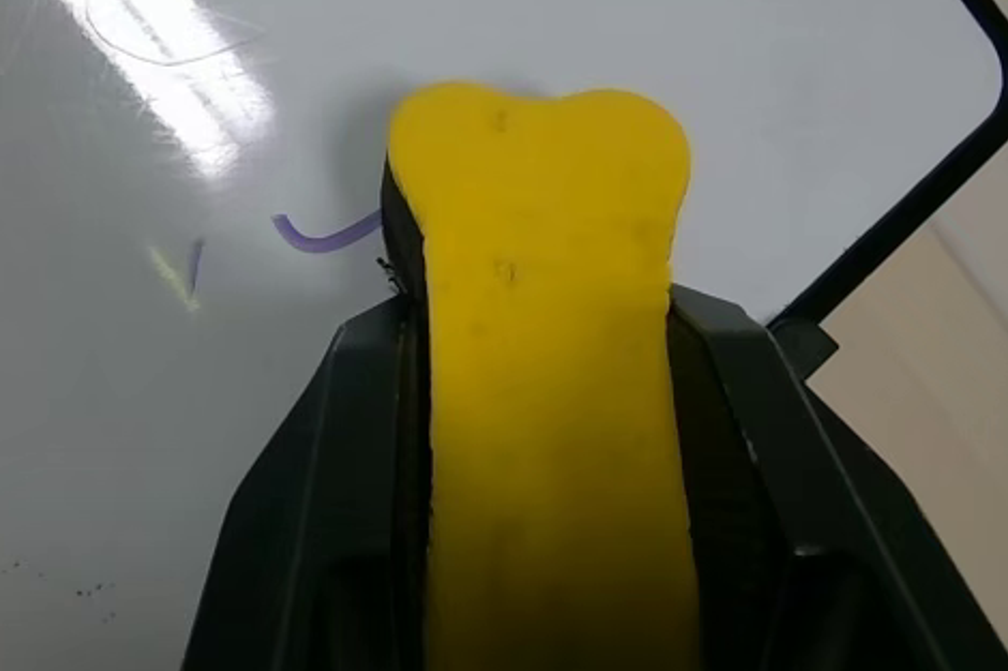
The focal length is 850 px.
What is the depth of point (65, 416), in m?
0.096
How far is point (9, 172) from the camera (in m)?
0.100
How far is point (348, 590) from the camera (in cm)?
6.1
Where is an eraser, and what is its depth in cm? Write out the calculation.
Position in the image: (545, 376)
Opposite edges: (429, 414), (671, 406)
Apparent size = √((671 − 429)² + (414 − 406)²) = 242 px
Physical size ≈ 2.3 cm
Depth = focal length × physical size ÷ apparent size = 850 × 2.3 ÷ 242 = 8.1 cm
